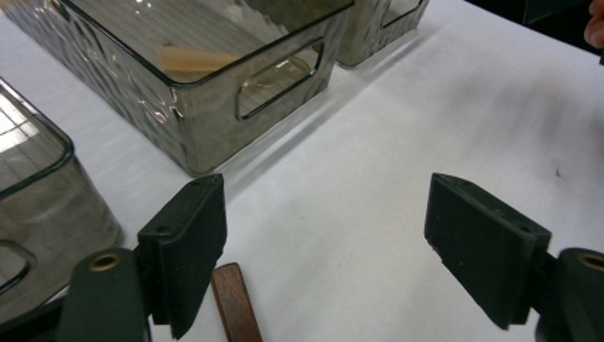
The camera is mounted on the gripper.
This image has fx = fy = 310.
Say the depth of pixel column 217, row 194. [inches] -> 3.8
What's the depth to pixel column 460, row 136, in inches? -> 10.5
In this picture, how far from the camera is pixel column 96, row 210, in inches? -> 5.3
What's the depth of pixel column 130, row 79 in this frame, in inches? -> 6.6
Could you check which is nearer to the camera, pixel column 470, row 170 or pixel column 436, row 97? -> pixel column 470, row 170
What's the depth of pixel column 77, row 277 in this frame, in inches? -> 2.4
